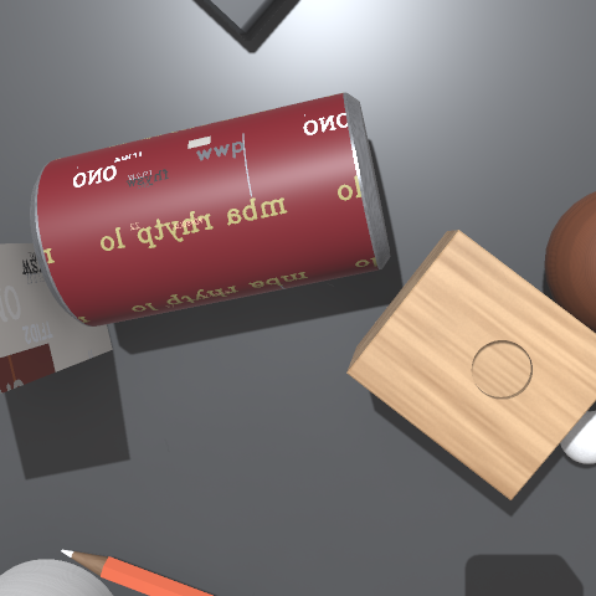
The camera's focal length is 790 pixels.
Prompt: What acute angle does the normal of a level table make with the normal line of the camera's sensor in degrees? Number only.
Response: 9

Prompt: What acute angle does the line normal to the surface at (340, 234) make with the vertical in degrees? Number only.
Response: 33

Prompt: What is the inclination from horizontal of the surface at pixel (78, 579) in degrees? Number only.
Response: 87

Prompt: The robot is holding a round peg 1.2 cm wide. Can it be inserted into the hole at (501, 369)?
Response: yes

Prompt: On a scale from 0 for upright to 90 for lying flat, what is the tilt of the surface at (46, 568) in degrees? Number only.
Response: 3

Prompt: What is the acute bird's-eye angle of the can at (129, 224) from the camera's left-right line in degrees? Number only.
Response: 12

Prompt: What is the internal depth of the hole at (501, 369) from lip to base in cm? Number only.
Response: 0.4

